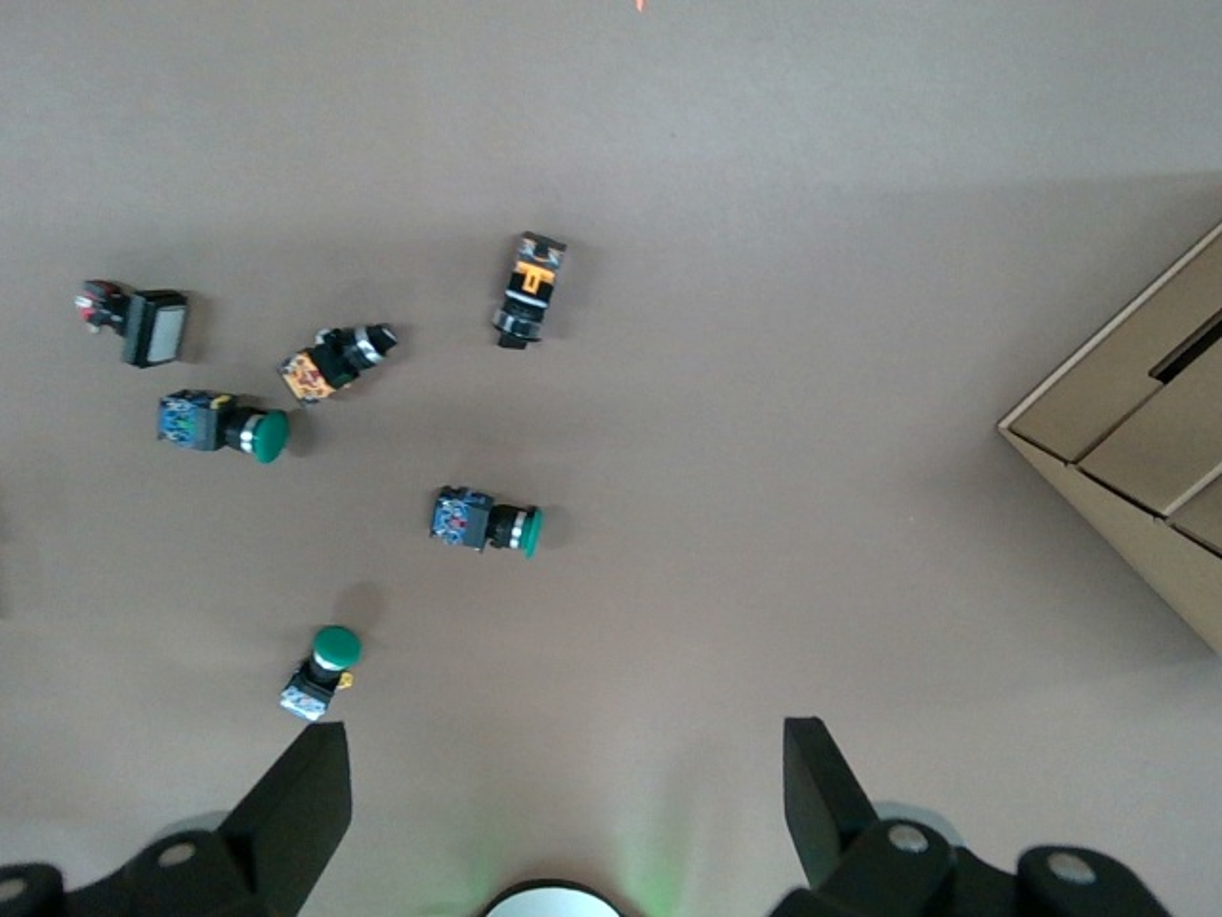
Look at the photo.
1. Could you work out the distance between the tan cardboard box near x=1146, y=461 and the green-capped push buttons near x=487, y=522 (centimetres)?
About 42.2 cm
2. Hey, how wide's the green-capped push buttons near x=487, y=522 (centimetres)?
About 3.9 cm
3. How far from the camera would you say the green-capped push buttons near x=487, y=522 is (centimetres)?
About 54.7 cm
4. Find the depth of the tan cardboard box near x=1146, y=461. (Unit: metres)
About 0.422 m
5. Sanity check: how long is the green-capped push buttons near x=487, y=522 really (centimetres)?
About 8.1 cm
